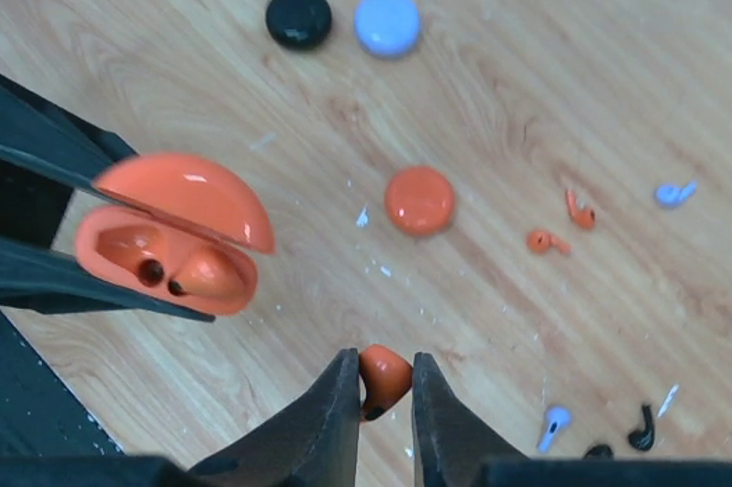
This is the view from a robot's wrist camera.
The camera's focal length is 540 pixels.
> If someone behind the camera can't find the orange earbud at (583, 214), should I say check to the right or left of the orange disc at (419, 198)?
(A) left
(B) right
(B)
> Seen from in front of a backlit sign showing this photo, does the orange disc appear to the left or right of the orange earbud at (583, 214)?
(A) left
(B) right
(A)
